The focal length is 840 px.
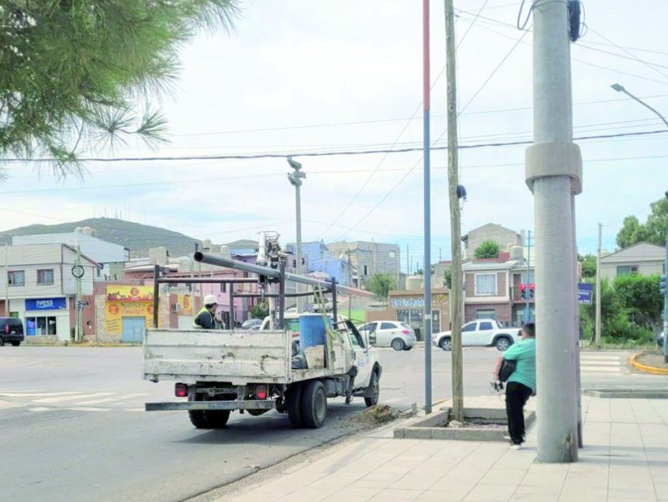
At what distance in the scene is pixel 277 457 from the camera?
34.8ft

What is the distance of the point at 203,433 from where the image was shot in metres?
12.8

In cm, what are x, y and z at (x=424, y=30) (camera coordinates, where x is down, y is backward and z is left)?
(-342, -1310, -141)

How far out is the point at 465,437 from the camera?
35.0ft

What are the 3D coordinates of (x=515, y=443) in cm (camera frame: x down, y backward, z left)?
(228, -993, -215)

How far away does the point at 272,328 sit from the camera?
14029 mm

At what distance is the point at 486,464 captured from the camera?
8760mm

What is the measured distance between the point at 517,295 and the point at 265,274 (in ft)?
185

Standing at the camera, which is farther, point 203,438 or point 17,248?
point 17,248

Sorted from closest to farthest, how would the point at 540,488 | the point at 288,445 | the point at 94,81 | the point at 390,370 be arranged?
the point at 94,81 → the point at 540,488 → the point at 288,445 → the point at 390,370

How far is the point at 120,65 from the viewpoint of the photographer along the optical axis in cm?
537

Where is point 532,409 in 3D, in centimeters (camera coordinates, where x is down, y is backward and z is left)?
(250, -1323, -313)

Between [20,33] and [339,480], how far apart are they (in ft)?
16.8

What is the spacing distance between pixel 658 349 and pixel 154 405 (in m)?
31.1

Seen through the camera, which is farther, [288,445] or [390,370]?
[390,370]

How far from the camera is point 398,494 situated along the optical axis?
740cm

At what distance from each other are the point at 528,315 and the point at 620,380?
24936 millimetres

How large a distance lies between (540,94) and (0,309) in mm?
69329

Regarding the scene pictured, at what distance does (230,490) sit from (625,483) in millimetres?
3850

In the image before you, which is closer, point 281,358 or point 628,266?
point 281,358

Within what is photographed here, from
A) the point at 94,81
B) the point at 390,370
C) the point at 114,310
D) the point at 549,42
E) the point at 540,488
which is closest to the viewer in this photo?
the point at 94,81

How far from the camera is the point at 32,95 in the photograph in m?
5.28

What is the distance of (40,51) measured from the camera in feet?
16.0
